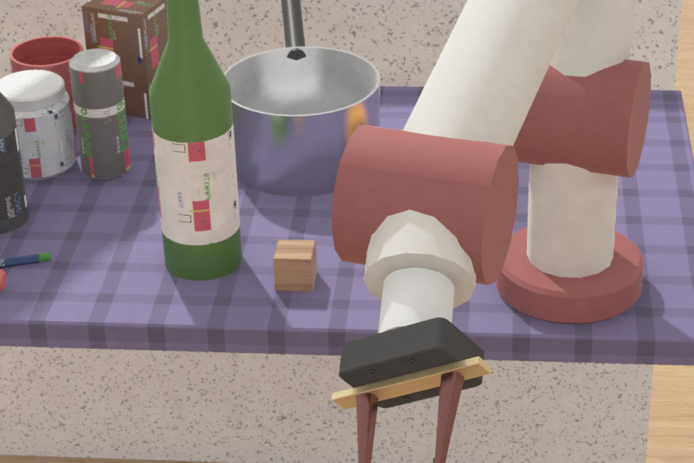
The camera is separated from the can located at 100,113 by 179cm.
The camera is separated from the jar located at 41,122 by 181cm.
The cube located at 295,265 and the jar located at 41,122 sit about 36cm from each other.
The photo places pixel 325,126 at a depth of 176cm.
